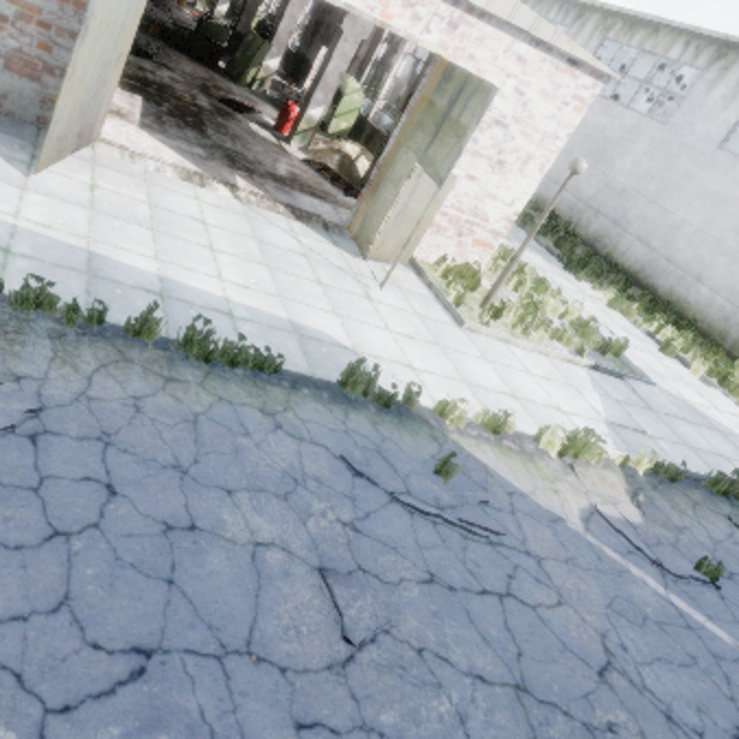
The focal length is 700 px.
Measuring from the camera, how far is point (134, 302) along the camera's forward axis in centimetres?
826

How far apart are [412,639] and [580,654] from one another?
6.41ft

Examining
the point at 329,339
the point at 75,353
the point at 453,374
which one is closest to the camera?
the point at 75,353

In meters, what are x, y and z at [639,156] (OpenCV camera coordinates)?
(9.42, -7.83, 26.52)

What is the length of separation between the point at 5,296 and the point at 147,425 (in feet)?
7.39

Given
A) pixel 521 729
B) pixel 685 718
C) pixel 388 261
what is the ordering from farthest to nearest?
pixel 388 261 → pixel 685 718 → pixel 521 729

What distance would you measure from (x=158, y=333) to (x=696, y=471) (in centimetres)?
928

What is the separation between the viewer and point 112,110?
13.8 metres

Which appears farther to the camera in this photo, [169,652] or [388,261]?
[388,261]

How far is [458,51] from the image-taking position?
13258 mm

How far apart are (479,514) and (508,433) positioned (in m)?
2.46

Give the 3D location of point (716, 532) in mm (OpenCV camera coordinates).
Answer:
(4767, 2196, 11445)

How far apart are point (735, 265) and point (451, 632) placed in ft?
65.0

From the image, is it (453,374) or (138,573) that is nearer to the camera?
(138,573)

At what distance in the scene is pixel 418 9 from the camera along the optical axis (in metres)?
12.5

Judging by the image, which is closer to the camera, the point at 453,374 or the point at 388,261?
the point at 453,374

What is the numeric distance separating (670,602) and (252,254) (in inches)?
286

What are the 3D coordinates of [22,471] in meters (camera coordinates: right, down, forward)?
(-2.79, 0.82, 5.36)

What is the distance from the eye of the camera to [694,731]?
7.40 meters

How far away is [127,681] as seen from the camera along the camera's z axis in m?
4.58

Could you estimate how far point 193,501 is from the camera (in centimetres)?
615

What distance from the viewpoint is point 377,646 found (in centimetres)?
604

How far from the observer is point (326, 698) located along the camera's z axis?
5368mm
